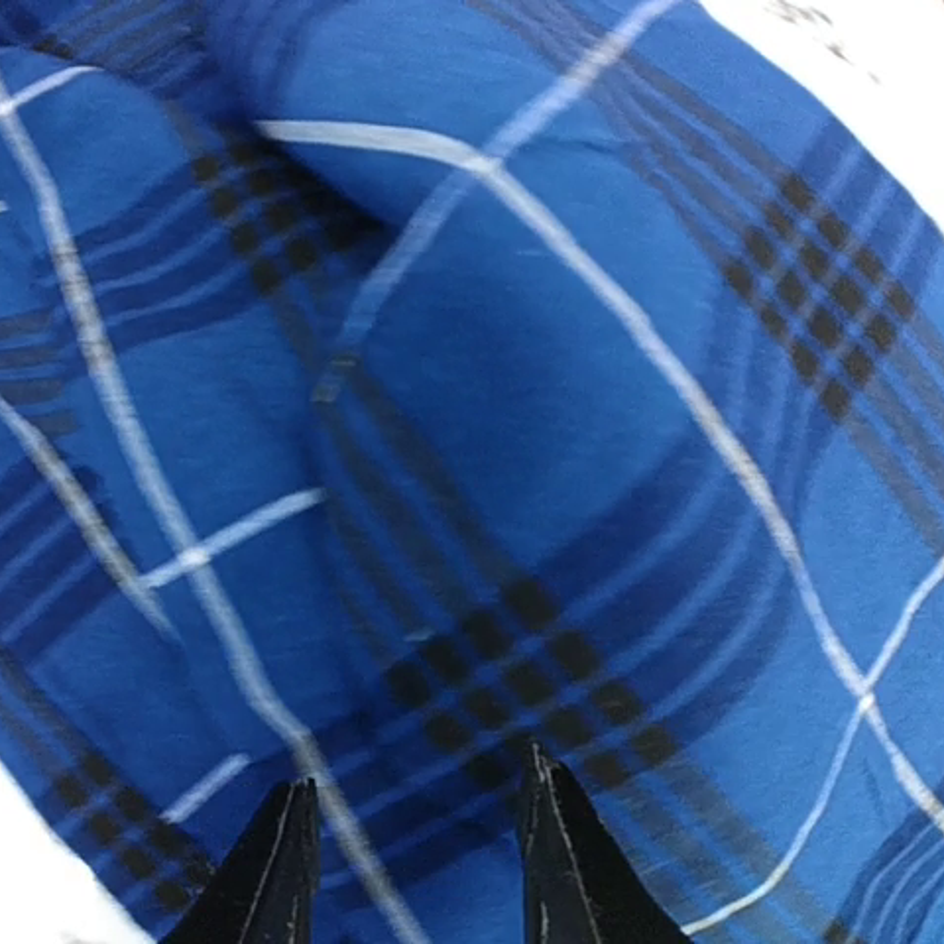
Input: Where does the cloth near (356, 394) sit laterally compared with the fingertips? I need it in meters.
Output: Left by 0.008 meters.
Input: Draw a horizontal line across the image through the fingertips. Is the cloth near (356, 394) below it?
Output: No.
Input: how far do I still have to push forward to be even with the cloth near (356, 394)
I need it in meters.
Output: 0.055 meters.
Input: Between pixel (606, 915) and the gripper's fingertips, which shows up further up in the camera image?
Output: The gripper's fingertips.
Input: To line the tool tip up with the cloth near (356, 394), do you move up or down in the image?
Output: Up.
